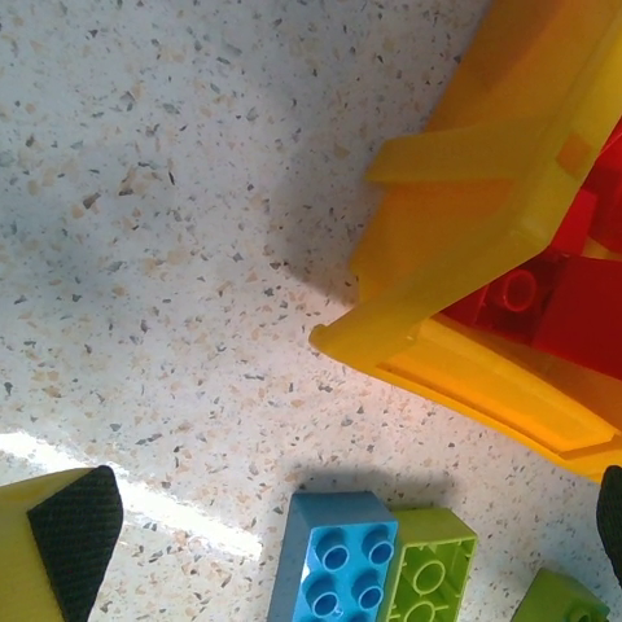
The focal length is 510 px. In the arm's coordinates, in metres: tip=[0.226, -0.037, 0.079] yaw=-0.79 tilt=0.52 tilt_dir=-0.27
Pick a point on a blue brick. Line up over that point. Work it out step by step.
Blue brick: pixel (333, 570)
Where the gripper would land: (258, 377)
Offset right in the picture ≈ 0.014 m
Offset up in the picture ≈ -0.057 m
Picture right, in the arm's axes = (cos(yaw), sin(yaw)) = (cos(-0.79), sin(-0.79)) = (0.704, -0.710)
Picture up, in the arm's axes = (-sin(yaw), cos(yaw)) = (0.710, 0.704)
Move = offset right × picture right + offset up × picture up = 0.014 × (0.704, -0.710) + (-0.057) × (0.710, 0.704) = (-0.031, -0.050) m
Target = tip + move = (0.226, -0.037) + (-0.031, -0.050) = (0.195, -0.087) m
Distance to move = √((-0.031)² + (-0.050)²) = 0.059 m
Lined up already (within 0.02 m)? 0.059 ≥ 0.02, so no
